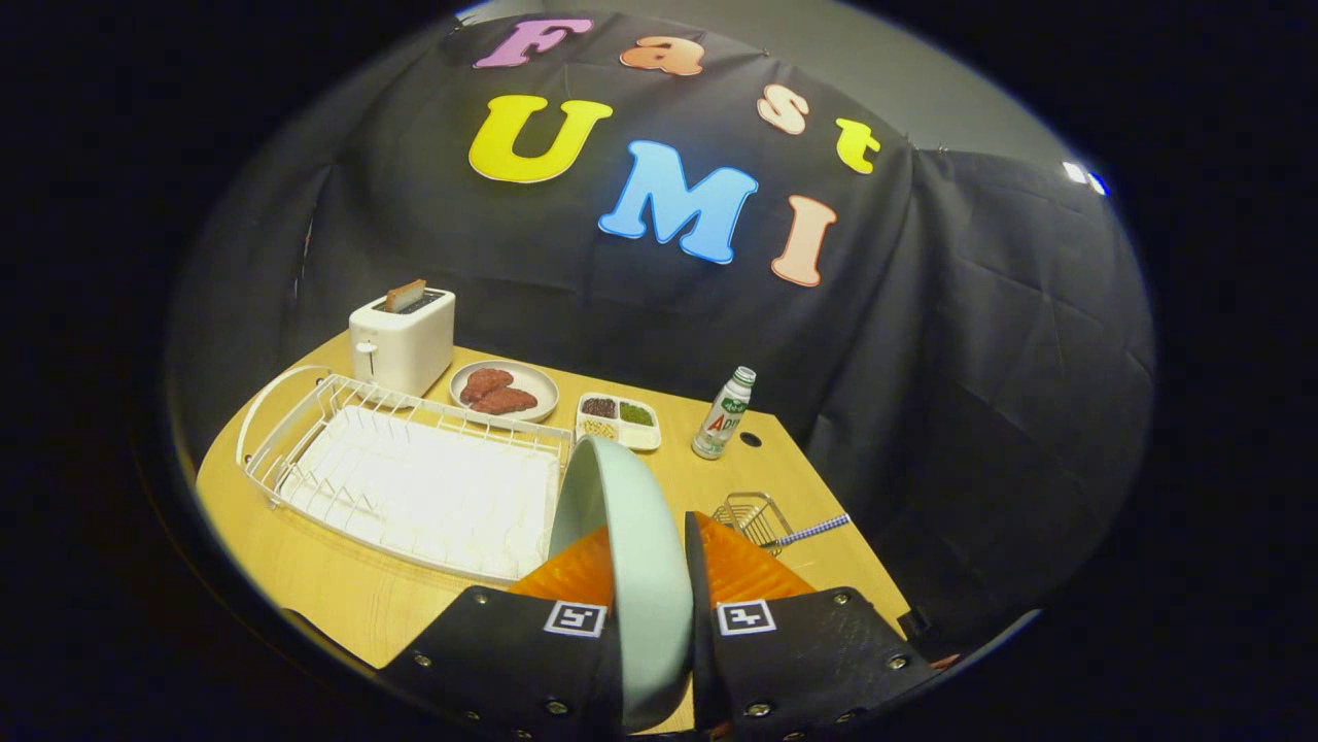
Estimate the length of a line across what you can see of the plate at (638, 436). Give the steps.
Real size: about 15.5 cm
Edges: (576, 413), (659, 429)
Size in pixels = sqrt((659 - 576)^2 + (429 - 413)^2) = 85 px
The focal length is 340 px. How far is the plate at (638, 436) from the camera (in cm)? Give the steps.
Depth = focal length * real size / size in pixels = 340 * 15.5 / 85 = 62.0 cm
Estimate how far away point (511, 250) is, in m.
0.672
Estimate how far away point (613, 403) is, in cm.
65.3
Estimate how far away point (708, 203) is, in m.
0.748
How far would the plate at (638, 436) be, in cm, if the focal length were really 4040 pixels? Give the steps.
Depth = focal length * real size / size in pixels = 4040 * 15.5 / 85 = 736.7 cm
